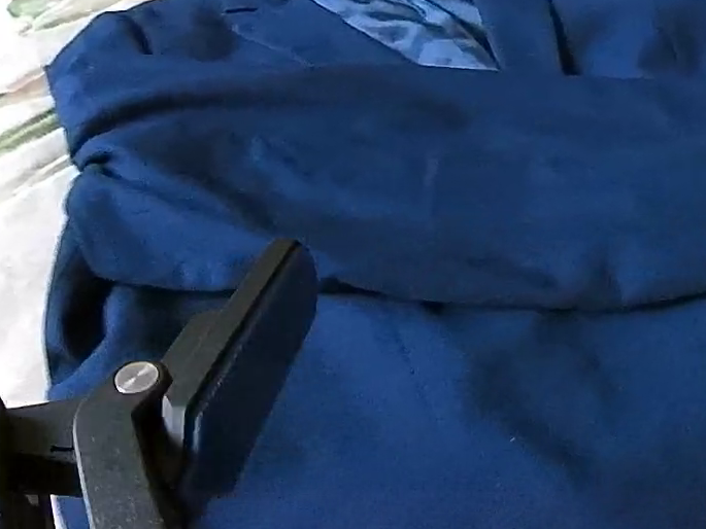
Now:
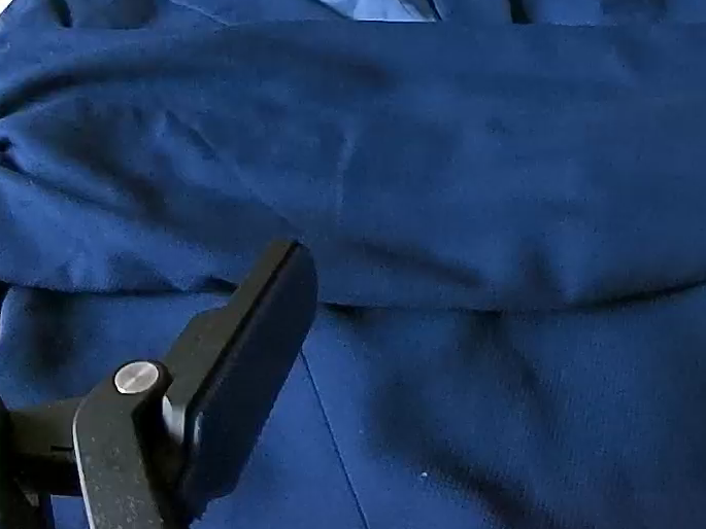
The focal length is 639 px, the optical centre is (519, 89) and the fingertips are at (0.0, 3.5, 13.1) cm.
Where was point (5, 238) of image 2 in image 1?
[117, 240]
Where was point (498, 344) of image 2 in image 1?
[567, 335]
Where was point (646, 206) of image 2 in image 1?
[685, 227]
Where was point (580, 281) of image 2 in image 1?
[634, 286]
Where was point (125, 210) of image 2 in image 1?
[234, 220]
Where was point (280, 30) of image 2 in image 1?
[363, 72]
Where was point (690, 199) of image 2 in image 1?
out of view
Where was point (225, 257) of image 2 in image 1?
[337, 263]
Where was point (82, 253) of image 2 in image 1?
[196, 256]
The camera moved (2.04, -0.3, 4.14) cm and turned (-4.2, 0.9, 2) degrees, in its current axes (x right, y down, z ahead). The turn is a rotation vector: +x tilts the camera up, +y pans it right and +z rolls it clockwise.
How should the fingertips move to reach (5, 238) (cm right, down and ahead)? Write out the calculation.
In image 1: (117, 240)
Lens distortion: too large to triangulate
Depth: about 15.6 cm
Right of the camera: about -17.0 cm
Down from the camera: about 4.9 cm
Offset = (right, down, depth) - fingertips = (-17.0, 4.9, 15.6) - (0.0, 3.5, 13.1) = (-17.0, 1.4, 2.5) cm
Is that point where the fingertips would close? no
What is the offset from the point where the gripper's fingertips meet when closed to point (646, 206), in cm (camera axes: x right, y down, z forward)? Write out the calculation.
In image 1: (685, 227)
Lens distortion: too large to triangulate
Depth: about 19.0 cm
Right of the camera: about 3.9 cm
Down from the camera: about 3.6 cm
Offset = (right, down, depth) - fingertips = (3.9, 3.6, 19.0) - (0.0, 3.5, 13.1) = (3.9, 0.1, 5.9) cm
Is that point where the fingertips would close? no
